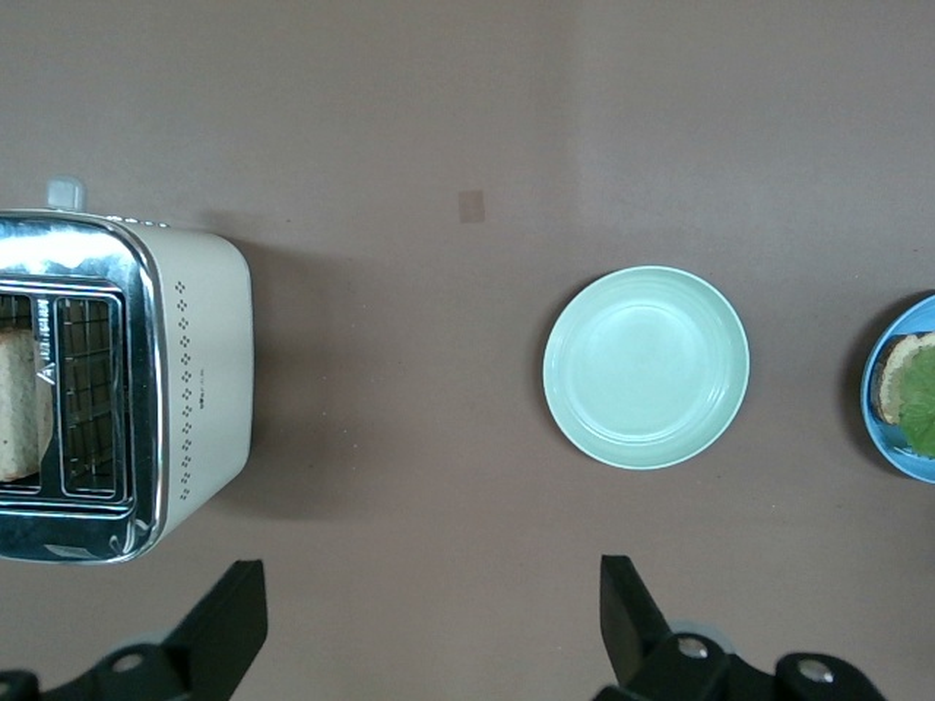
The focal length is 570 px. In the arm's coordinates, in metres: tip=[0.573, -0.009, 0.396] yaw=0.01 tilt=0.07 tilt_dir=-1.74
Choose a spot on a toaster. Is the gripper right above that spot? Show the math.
Toaster: at (189, 381)
Where the gripper would land: (467, 355)
Gap right in the picture ≈ -0.204 m
Gap up in the picture ≈ 0.007 m (as if seen from straight overhead; perspective puts the point's pixel below the landing spot)
Picture right, in the arm's axes = (cos(yaw), sin(yaw)) = (cos(0.01), sin(0.01)) = (1.000, 0.010)
Picture up, in the arm's axes = (-sin(yaw), cos(yaw)) = (-0.010, 1.000)
Move = gap right × picture right + gap up × picture up = -0.204 × (1.000, 0.010) + 0.007 × (-0.010, 1.000) = (-0.204, 0.005) m
Goal = tip + move = (0.573, -0.009) + (-0.204, 0.005) = (0.369, -0.004) m
Length of the move = √((-0.204)² + 0.005²) = 0.204 m
Lined up (within 0.02 m)? 0.204 ≥ 0.02, so no
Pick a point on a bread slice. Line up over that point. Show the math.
Bread slice: at (19, 402)
Where the gripper would land: (467, 355)
Gap right in the picture ≈ -0.305 m
Gap up in the picture ≈ 0.001 m
Picture right, in the arm's axes = (cos(yaw), sin(yaw)) = (cos(0.01), sin(0.01)) = (1.000, 0.010)
Picture up, in the arm's axes = (-sin(yaw), cos(yaw)) = (-0.010, 1.000)
Move = gap right × picture right + gap up × picture up = -0.305 × (1.000, 0.010) + 0.001 × (-0.010, 1.000) = (-0.305, -0.002) m
Goal = tip + move = (0.573, -0.009) + (-0.305, -0.002) = (0.268, -0.011) m
Length of the move = √((-0.305)² + (-0.002)²) = 0.305 m
Lined up before the move (within 0.02 m)? 0.305 ≥ 0.02, so no
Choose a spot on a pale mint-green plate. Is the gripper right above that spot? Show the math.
Pale mint-green plate: at (646, 365)
Where the gripper would land: (467, 355)
Gap right in the picture ≈ 0.178 m
Gap up in the picture ≈ -0.013 m
Picture right, in the arm's axes = (cos(yaw), sin(yaw)) = (cos(0.01), sin(0.01)) = (1.000, 0.010)
Picture up, in the arm's axes = (-sin(yaw), cos(yaw)) = (-0.010, 1.000)
Move = gap right × picture right + gap up × picture up = 0.178 × (1.000, 0.010) + (-0.013) × (-0.010, 1.000) = (0.178, -0.011) m
Goal = tip + move = (0.573, -0.009) + (0.178, -0.011) = (0.751, -0.020) m
Length of the move = √(0.178² + (-0.011)²) = 0.178 m
Lined up (within 0.02 m)? 0.178 ≥ 0.02, so no
